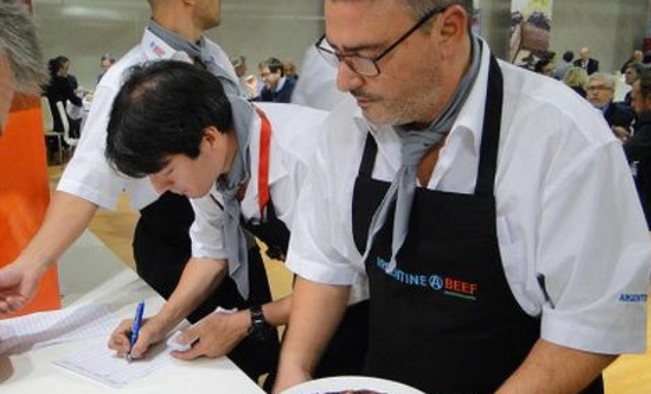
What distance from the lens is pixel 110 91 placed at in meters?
2.03

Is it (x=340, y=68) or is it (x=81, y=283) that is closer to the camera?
(x=340, y=68)

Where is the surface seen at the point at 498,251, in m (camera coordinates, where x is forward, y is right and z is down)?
(1.23, 0.30, 0.09)

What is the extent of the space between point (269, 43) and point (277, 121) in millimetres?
10231

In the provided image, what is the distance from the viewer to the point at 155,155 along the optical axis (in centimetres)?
151

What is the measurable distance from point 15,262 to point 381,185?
0.93 metres

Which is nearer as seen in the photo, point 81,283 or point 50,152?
point 81,283

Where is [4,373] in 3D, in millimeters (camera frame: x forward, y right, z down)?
(1415, -664, 366)

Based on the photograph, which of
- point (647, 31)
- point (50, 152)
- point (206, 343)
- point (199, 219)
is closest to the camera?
point (206, 343)

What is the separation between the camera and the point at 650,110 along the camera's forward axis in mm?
4630

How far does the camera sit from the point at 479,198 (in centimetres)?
124

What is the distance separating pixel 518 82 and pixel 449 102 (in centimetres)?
12

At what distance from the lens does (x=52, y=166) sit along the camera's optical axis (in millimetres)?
8530

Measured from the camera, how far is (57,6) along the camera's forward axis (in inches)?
387

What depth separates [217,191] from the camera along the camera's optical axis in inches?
68.5

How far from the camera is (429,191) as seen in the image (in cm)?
128

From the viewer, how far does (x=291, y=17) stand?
1172 cm

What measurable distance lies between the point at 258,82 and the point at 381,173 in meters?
8.82

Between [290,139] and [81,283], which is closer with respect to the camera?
[290,139]

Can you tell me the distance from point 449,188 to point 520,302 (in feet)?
0.78

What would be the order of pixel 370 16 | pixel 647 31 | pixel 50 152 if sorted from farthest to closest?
pixel 647 31
pixel 50 152
pixel 370 16

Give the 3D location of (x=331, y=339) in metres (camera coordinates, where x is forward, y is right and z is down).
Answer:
(1.58, 0.01, 0.32)

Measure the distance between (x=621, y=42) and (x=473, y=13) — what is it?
15.3 metres
